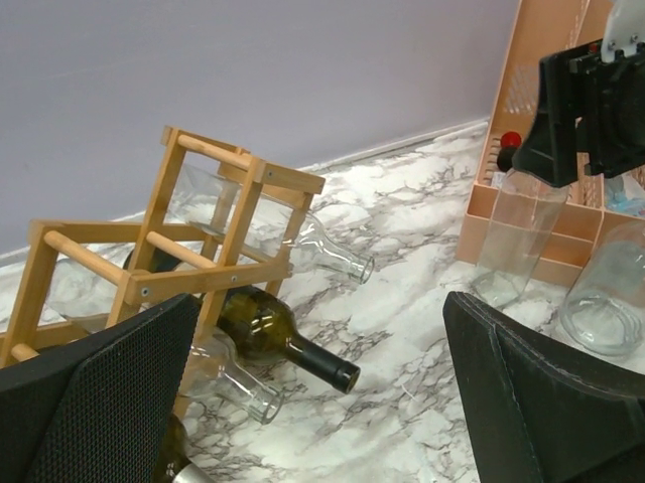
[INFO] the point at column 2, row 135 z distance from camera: 22.7 inches
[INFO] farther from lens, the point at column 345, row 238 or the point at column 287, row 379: the point at column 345, row 238
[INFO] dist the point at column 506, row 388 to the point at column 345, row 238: 21.9 inches
